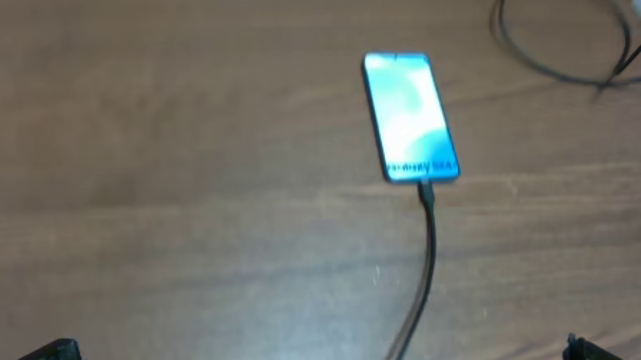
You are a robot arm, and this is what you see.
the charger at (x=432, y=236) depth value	16.7 in
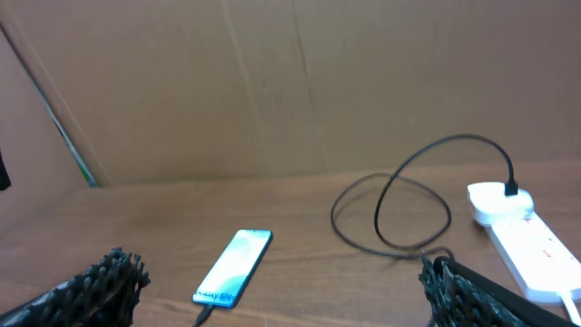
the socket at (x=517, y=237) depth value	14.6 in
